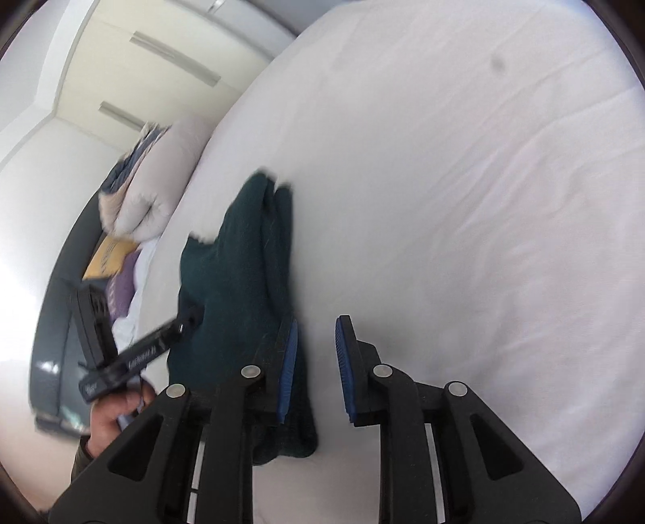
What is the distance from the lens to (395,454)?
0.048 metres

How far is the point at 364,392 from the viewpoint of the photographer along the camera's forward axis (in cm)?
7.5

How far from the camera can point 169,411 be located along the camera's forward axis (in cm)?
5.6

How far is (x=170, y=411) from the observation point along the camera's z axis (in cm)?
5.7

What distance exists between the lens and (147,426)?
50 millimetres

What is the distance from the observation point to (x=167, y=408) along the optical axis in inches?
2.26

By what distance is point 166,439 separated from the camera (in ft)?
0.155
